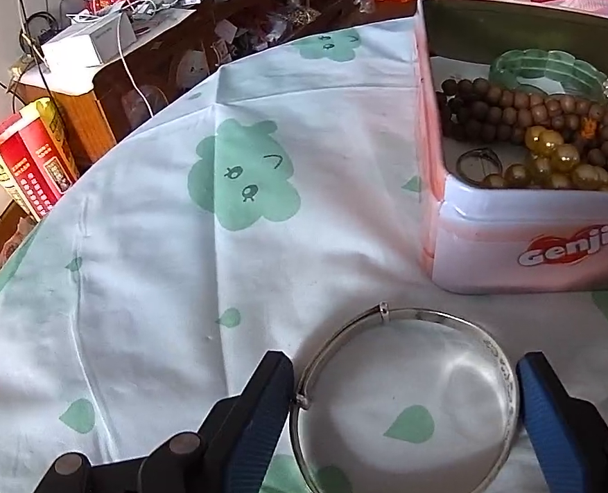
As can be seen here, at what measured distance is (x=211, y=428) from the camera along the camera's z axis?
8.6 cm

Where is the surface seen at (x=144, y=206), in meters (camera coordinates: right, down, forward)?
(-0.069, -0.016, 0.172)

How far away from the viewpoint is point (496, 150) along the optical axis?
0.164 m

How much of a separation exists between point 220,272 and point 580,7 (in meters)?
0.579

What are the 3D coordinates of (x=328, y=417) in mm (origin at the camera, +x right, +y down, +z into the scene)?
(6, 48, 114)

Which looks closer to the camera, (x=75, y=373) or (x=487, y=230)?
(x=487, y=230)

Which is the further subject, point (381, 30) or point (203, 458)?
point (381, 30)

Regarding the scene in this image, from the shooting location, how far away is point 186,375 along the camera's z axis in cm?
12.6

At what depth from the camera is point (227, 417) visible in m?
0.089

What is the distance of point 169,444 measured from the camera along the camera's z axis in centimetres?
7.8

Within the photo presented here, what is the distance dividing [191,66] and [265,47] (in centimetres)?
36.7

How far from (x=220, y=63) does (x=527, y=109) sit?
124.3 cm

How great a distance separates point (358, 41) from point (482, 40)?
3.03 inches

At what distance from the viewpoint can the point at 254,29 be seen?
52.77 inches

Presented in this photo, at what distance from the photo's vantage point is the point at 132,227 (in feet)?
0.544

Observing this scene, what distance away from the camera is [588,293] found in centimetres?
12.1

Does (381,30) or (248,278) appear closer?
(248,278)
